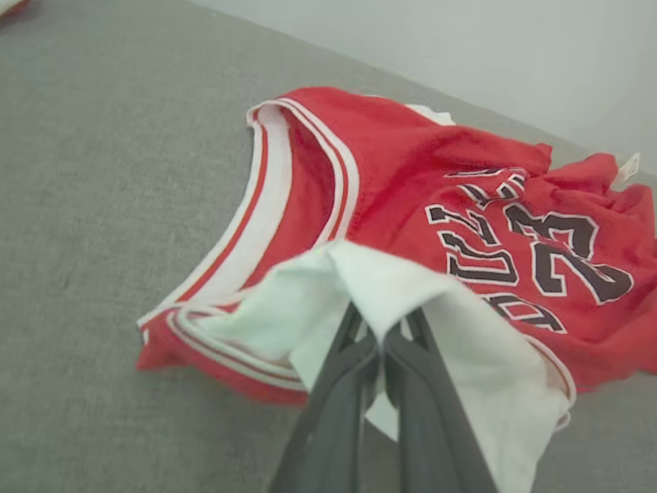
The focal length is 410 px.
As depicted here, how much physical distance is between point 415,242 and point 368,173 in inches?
2.02

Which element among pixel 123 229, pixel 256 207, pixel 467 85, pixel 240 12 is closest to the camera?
pixel 123 229

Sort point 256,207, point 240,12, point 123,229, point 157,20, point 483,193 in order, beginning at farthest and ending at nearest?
1. point 240,12
2. point 157,20
3. point 483,193
4. point 256,207
5. point 123,229

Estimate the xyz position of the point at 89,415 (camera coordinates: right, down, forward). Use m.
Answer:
(-0.085, 0.060, 0.147)

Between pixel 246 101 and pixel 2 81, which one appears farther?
pixel 246 101

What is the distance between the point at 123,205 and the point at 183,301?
5.9 centimetres

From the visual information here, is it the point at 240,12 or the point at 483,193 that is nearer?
the point at 483,193

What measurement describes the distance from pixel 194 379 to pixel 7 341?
2.62 inches

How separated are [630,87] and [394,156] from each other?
64.7cm

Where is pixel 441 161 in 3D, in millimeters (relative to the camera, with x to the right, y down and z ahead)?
(77, -57, 270)

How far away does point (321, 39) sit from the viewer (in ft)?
1.912

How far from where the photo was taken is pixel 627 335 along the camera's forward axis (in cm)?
21.4

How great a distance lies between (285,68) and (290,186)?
6.25 inches

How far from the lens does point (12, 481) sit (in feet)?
0.430

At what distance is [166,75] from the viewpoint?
0.278 meters

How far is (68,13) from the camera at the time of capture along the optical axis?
0.296 m

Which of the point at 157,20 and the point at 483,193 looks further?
the point at 157,20

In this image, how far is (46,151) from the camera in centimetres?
20.7

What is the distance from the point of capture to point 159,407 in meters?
0.154

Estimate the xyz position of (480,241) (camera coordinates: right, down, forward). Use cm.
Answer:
(9.4, -0.4, 24.0)

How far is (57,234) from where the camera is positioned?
0.597ft

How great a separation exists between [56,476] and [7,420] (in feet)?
0.084

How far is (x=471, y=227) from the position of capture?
0.238 metres
